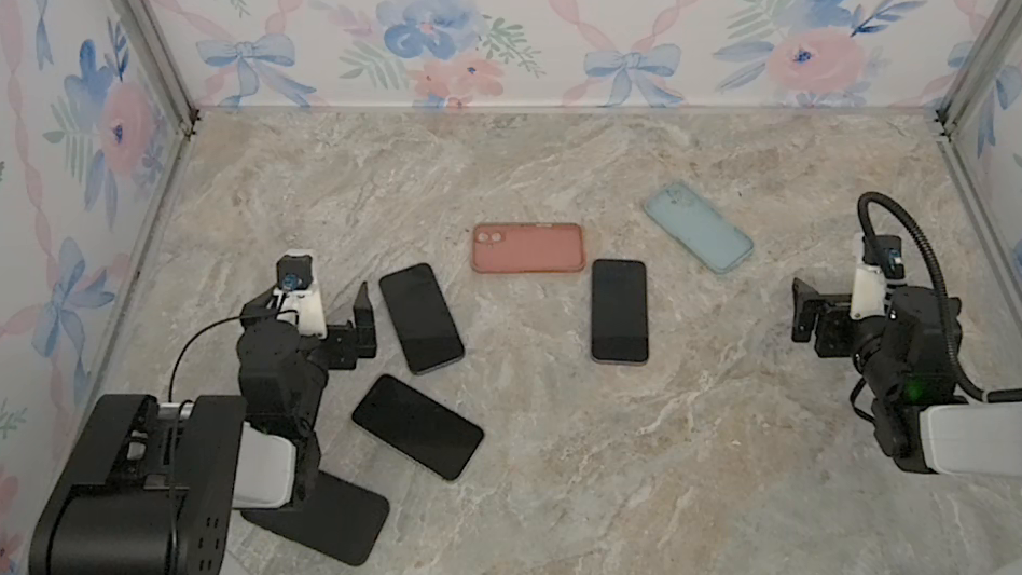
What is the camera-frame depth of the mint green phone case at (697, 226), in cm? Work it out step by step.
Opposite edges: (651, 190), (743, 261)
True span: about 15.9 cm
Apparent span = sqrt((743 - 651)^2 + (261 - 190)^2) = 116 px
Focal length: about 810 px
Depth = focal length * true span / apparent span = 810 * 15.9 / 116 = 111.0 cm
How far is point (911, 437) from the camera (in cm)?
71.3
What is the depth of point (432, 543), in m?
0.84
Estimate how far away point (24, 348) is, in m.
0.90
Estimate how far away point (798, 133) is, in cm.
121.5
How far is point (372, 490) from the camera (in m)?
0.87
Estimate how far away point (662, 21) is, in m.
1.15
